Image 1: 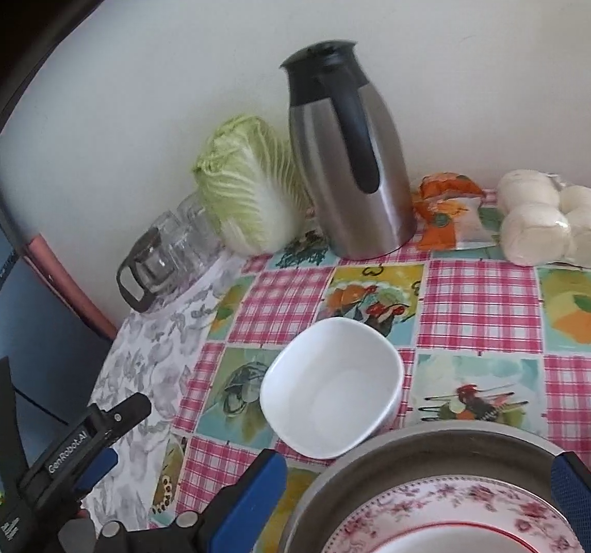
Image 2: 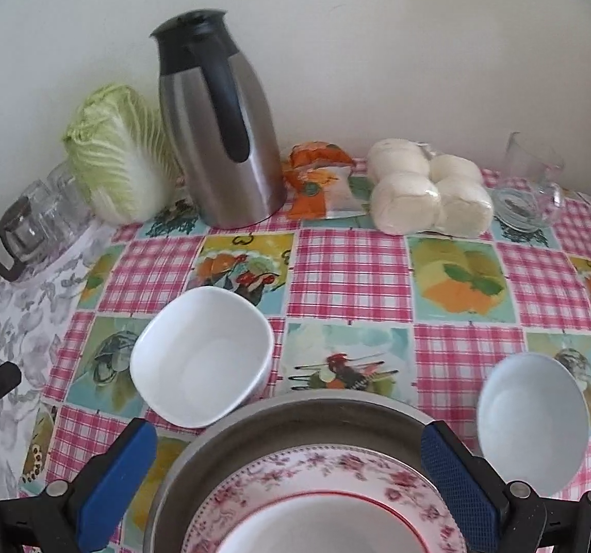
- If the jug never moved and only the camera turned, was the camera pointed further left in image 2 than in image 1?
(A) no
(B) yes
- (A) no
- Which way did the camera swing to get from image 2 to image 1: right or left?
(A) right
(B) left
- (B) left
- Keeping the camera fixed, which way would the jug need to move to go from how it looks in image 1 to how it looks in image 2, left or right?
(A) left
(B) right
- (A) left
